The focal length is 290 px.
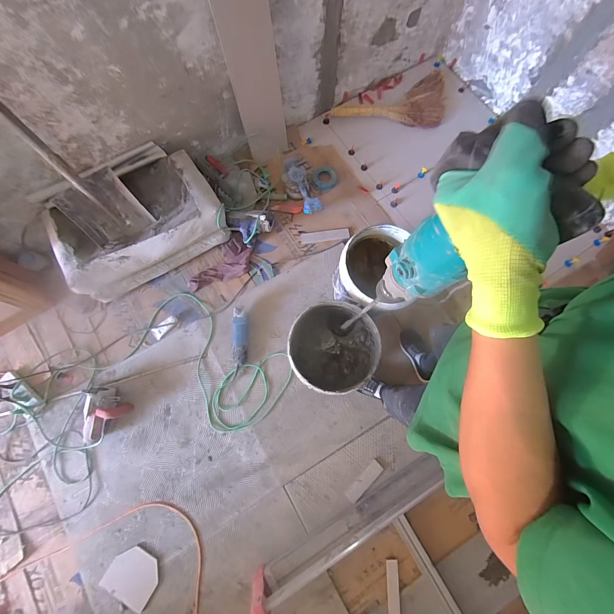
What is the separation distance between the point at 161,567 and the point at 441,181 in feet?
4.74

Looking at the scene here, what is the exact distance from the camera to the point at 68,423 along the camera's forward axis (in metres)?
1.10

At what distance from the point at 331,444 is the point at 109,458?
856 millimetres

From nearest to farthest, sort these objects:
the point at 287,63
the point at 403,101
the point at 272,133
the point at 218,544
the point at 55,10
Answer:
the point at 55,10, the point at 218,544, the point at 287,63, the point at 272,133, the point at 403,101

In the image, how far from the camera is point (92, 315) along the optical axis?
3.951ft

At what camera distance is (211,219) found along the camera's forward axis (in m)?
1.14

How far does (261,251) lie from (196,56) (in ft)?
2.38

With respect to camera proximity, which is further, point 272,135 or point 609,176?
point 272,135

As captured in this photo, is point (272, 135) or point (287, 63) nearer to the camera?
point (287, 63)

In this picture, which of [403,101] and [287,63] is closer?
[287,63]

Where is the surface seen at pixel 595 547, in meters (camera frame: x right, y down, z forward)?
(0.165, 0.137, 0.165)

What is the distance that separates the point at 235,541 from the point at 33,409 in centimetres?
90.1

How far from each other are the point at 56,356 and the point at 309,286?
3.490 ft

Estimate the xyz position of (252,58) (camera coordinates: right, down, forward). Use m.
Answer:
(-0.210, -0.959, 1.110)

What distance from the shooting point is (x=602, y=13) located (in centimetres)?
106.8

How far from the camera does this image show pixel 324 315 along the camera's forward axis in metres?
0.99

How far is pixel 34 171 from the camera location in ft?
3.15

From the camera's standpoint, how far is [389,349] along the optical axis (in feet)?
4.09

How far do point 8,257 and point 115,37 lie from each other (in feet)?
2.98

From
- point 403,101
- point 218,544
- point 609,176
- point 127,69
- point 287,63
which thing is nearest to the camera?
point 609,176

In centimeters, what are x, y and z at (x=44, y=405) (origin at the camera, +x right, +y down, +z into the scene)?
(-100.7, 37.9, 110.4)

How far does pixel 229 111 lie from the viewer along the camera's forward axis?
123.8cm

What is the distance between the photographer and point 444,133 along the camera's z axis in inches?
60.80
